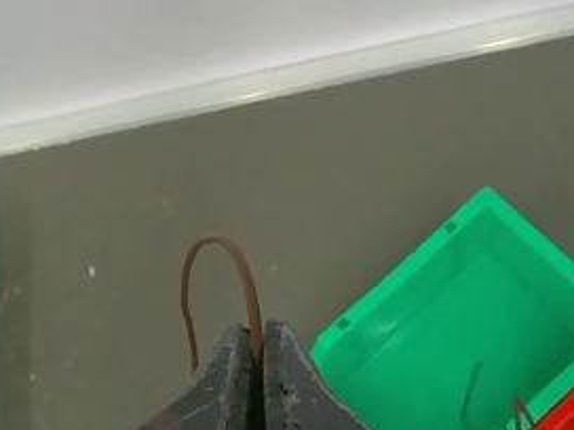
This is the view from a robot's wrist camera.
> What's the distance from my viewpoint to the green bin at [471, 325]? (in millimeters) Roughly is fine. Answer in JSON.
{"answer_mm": 560}
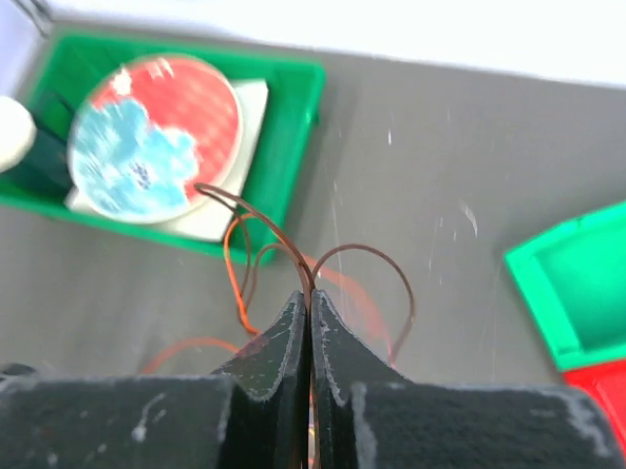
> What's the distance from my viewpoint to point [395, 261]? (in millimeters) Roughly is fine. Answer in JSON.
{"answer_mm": 459}
